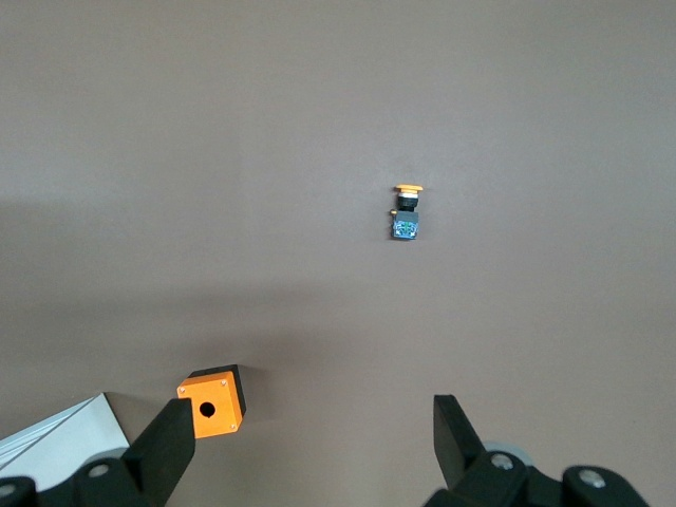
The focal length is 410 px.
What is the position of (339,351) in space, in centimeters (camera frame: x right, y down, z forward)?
(-0.1, 14.7, 62.7)

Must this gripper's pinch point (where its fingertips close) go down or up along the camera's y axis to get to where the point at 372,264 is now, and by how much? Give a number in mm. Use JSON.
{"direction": "up", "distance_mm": 46}

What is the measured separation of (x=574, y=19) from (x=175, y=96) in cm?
59.0

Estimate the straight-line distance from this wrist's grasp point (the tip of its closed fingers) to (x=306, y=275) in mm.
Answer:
455

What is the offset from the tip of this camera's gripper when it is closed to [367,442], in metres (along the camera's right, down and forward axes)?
(0.053, 0.234, 0.476)

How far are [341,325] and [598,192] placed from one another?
1.434 feet

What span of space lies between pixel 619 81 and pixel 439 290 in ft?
1.33

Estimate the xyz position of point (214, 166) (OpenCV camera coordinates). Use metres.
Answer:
(-0.185, -0.131, 0.601)

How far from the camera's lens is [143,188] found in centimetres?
60.2

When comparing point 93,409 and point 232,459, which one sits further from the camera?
point 232,459

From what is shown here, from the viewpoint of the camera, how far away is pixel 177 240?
1.998 feet

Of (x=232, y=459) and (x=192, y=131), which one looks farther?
(x=232, y=459)

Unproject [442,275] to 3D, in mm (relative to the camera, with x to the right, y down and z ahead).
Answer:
(154, 30, 619)

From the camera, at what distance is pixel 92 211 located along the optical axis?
0.60 m

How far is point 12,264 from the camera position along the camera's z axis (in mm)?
608

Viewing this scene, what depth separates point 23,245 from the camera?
0.61 metres

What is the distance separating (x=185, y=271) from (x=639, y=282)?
2.279 ft

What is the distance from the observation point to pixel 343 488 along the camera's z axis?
0.65m

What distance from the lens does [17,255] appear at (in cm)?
60.6

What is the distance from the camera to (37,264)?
1.996 feet

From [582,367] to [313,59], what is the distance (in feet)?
2.04

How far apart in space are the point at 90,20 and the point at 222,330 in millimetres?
487

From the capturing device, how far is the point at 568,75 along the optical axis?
596 mm

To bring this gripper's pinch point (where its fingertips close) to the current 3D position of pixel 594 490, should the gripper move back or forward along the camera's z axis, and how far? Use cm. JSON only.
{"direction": "back", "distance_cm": 7.3}
